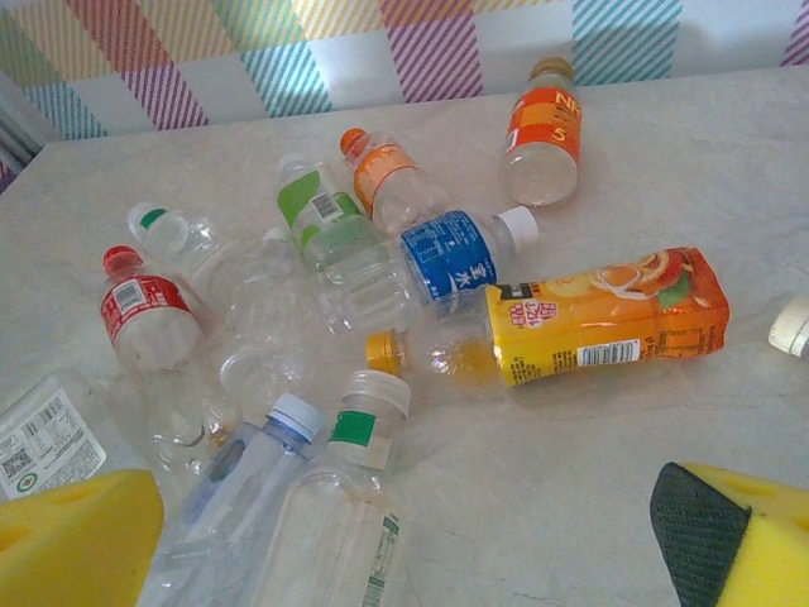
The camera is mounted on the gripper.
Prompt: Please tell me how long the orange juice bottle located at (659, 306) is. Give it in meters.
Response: 0.201

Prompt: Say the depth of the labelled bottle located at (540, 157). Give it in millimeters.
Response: 361

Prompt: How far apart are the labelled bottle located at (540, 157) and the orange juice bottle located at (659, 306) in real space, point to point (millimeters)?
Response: 150

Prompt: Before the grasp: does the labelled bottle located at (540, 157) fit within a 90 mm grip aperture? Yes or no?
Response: yes

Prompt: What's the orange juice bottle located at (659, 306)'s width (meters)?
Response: 0.054

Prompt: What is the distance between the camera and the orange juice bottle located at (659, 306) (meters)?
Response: 0.264

